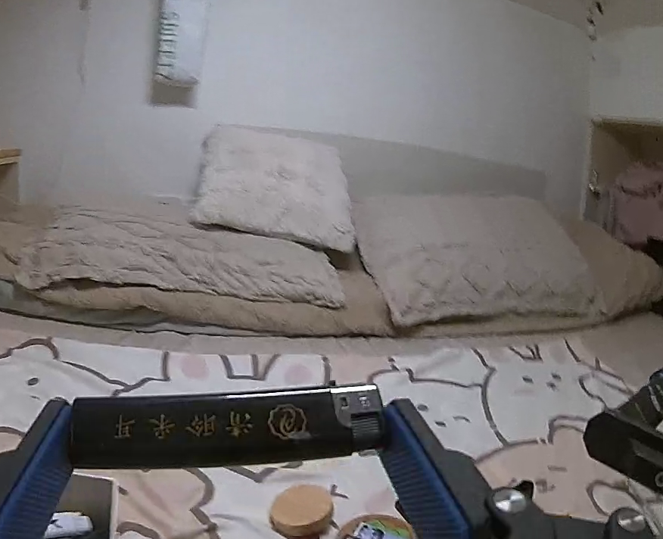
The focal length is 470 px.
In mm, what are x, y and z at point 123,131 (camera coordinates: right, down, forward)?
(-555, -389, 1146)

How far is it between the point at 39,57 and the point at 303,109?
77.2 cm

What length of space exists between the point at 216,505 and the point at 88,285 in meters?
0.535

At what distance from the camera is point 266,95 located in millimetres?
1227

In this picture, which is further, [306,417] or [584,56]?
[584,56]

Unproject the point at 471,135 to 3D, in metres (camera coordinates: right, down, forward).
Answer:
(0.471, -0.428, 1.436)

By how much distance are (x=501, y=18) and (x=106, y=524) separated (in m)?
1.696

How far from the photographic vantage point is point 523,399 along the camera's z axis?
2.501ft

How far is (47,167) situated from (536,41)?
1.677 meters

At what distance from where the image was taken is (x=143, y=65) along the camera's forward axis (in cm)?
110.9

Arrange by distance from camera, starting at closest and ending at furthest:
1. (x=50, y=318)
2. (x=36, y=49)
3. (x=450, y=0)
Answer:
(x=50, y=318) → (x=36, y=49) → (x=450, y=0)

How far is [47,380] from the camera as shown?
1.900ft

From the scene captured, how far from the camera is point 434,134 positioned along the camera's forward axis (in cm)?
139.8

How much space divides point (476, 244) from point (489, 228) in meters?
0.105

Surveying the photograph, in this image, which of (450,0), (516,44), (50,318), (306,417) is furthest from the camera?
(516,44)

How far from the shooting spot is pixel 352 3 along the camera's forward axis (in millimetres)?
1218

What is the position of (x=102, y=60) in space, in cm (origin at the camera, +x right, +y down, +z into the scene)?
(-59.7, -58.7, 107.2)

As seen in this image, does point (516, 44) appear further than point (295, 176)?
Yes

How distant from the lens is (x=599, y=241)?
1.399 meters

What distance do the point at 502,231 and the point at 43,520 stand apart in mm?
1262

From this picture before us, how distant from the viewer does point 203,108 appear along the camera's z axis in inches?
46.85

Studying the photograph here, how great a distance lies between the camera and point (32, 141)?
1074mm

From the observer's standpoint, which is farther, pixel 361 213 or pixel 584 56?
pixel 584 56
